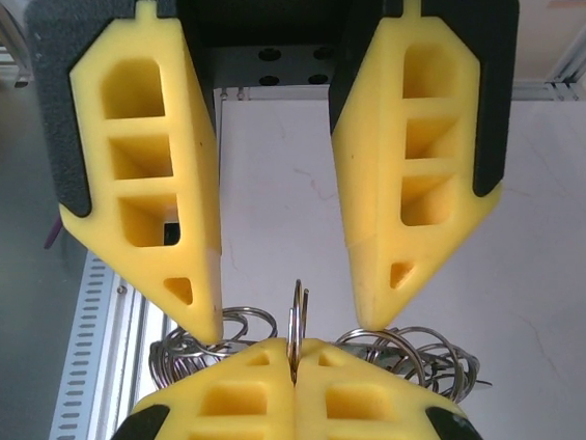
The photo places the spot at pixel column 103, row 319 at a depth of 50cm.
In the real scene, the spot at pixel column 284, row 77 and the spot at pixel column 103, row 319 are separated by 47cm, point to point.
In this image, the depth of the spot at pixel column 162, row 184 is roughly 8cm.
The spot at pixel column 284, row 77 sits 13cm from the camera.
